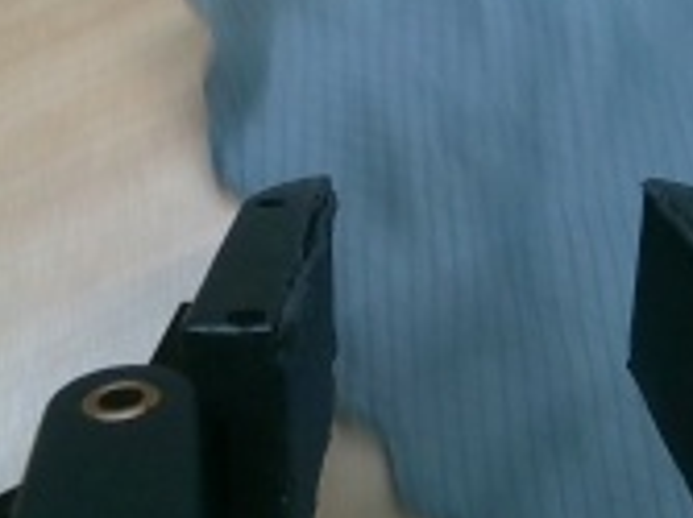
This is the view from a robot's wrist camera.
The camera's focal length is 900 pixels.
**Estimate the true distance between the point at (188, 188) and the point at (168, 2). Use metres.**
approximately 0.035 m

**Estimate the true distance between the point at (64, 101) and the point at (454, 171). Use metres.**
approximately 0.060 m

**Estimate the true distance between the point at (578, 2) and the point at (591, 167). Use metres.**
approximately 0.039 m

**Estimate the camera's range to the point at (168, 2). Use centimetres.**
approximately 14.6 cm

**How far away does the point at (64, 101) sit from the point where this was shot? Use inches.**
approximately 5.4 in

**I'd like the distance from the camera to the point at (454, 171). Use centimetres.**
approximately 12.4 cm

